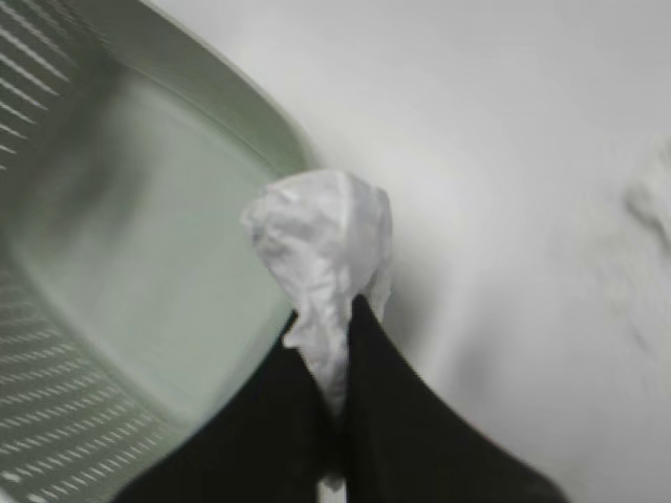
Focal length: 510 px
<question>What's the z-distance of the spot at pixel <88, 233> from the camera? Answer in a sentence.</question>
<answer>In camera coordinates, the spot at pixel <88, 233> has a depth of 312 millimeters.</answer>
<question>What's the camera's distance to the spot at pixel <425, 232>? Answer in a sentence.</question>
<answer>The spot at pixel <425, 232> is at a depth of 271 millimeters.</answer>
<question>I need to know which is nearer the camera, the spot at pixel <362, 449> or the spot at pixel <98, 314>. Answer in a sentence.</question>
<answer>Looking at the spot at pixel <362, 449> and the spot at pixel <98, 314>, the camera sits closer to the spot at pixel <362, 449>.</answer>
<question>Checking: how far is the spot at pixel <263, 61> from my camera right now? Answer in a sentence.</question>
<answer>The spot at pixel <263, 61> lies at roughly 315 millimeters from the camera.</answer>
<question>depth of the spot at pixel <233, 50>
Answer in a sentence.</question>
<answer>Relative to the camera, the spot at pixel <233, 50> sits at a depth of 322 millimeters.</answer>
<question>How far off is the spot at pixel <81, 223> from whoever took this picture? Answer in a sentence.</question>
<answer>The picture puts the spot at pixel <81, 223> at a depth of 312 millimeters.</answer>
<question>What distance separates the spot at pixel <425, 232> from the spot at pixel <263, 61>? Answer in a sentence.</question>
<answer>In the real scene, the spot at pixel <425, 232> and the spot at pixel <263, 61> are separated by 145 millimeters, point to point.</answer>
<question>What's the straight distance from the spot at pixel <98, 314> over to the spot at pixel <362, 449>? Answer in a sentence.</question>
<answer>A string stretched from the spot at pixel <98, 314> to the spot at pixel <362, 449> would measure 274 millimeters.</answer>
